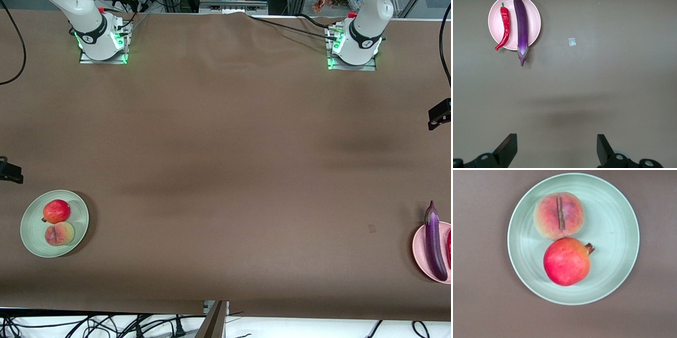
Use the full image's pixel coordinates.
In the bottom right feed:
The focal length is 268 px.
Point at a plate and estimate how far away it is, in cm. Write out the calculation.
Position in the image: (614, 231)
Endpoints: (506, 239), (639, 239)
Size in pixels = 639 - 506 = 133 px
Actual size ~ 22.5 cm
Depth = focal length * actual size / size in pixels = 268 * 22.5 / 133 = 45.3 cm
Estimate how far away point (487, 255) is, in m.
0.485
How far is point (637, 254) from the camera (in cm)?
48.5
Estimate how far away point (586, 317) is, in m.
0.505
